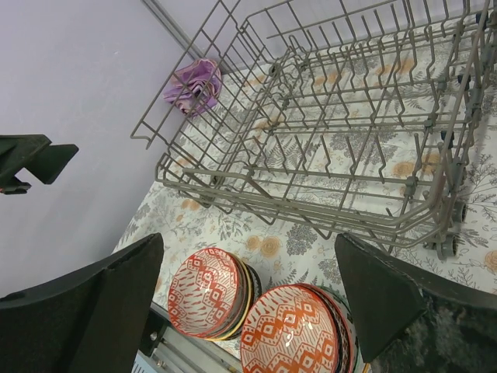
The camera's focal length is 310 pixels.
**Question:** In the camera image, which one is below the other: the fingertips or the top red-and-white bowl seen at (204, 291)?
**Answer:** The top red-and-white bowl seen at (204, 291).

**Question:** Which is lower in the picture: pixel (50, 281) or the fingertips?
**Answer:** Pixel (50, 281).

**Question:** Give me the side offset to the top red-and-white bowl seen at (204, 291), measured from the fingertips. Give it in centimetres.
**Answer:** 7.1 cm left.

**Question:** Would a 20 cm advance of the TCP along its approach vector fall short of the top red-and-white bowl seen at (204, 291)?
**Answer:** No.

